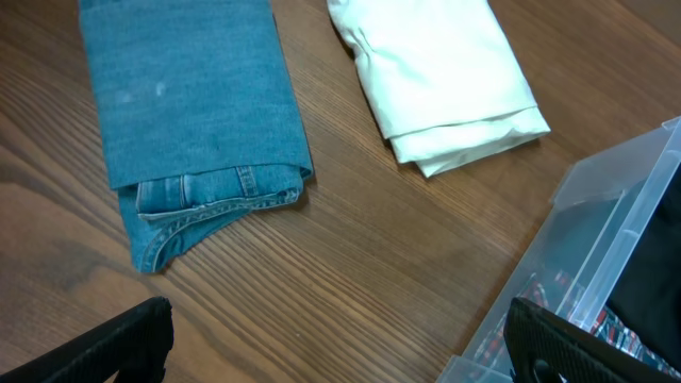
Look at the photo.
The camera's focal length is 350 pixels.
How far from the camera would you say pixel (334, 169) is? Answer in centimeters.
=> 36.4 cm
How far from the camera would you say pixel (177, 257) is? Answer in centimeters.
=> 32.8 cm
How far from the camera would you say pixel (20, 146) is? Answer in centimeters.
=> 32.0 cm
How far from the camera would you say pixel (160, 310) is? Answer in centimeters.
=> 8.9 cm
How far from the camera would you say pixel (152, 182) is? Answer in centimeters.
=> 28.9 cm
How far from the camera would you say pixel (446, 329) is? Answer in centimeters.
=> 35.7 cm
